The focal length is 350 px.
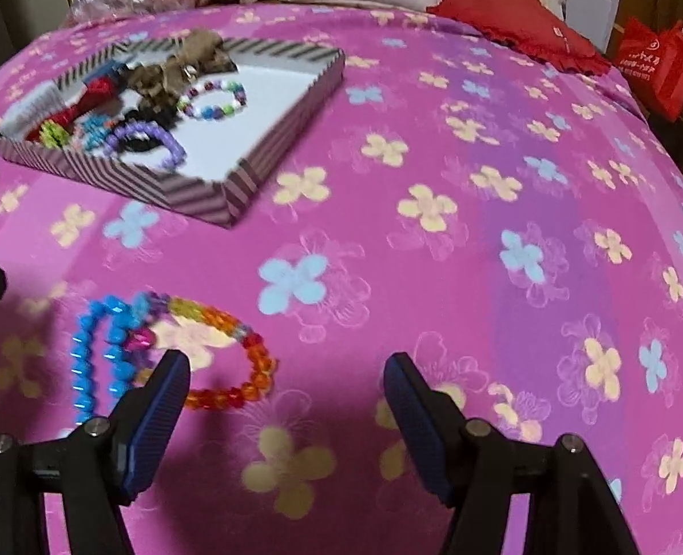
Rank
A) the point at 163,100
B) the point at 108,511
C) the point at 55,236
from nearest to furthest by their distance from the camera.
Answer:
the point at 108,511 → the point at 55,236 → the point at 163,100

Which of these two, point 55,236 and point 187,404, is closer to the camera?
point 187,404

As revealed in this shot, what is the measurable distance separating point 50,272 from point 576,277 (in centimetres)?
35.1

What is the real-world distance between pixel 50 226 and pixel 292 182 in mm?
185

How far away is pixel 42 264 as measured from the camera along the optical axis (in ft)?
0.560

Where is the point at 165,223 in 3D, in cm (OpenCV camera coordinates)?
(-11.0, -3.4, 19.8)

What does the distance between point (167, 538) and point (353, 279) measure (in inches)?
6.16

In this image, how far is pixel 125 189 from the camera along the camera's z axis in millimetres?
199

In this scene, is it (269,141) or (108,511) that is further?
(269,141)

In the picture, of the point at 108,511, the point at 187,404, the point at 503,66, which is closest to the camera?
the point at 108,511

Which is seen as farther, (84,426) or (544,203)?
(544,203)

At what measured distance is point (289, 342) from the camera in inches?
6.42

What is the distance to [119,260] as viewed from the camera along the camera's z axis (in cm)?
17.9

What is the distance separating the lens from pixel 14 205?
0.654 feet

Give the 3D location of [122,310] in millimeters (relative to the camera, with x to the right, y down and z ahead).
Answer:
(-108, 17, 150)

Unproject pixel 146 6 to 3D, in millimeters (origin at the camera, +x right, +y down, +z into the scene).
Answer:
(-489, -740, 619)

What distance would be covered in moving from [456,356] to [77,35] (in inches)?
38.58

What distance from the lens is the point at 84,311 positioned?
0.158 m

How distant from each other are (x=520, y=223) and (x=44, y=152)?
37.1 centimetres

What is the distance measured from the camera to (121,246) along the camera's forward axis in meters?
0.185

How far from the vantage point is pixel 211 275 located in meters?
0.180

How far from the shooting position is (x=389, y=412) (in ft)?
0.485

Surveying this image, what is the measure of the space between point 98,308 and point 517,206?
0.924ft
